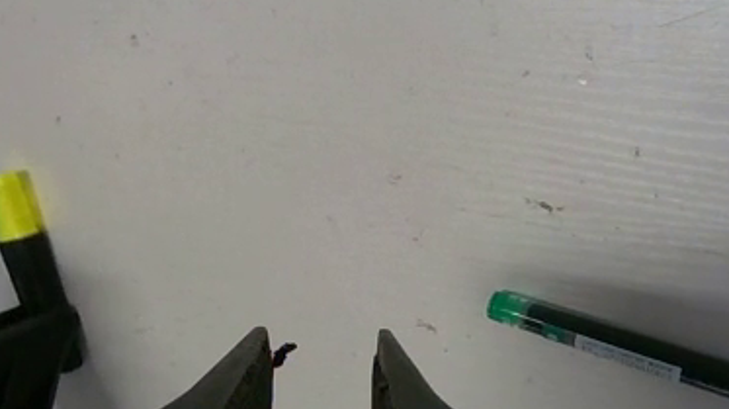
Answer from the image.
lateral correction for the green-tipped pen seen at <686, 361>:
right 4 inches
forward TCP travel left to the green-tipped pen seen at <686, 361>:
1 inch
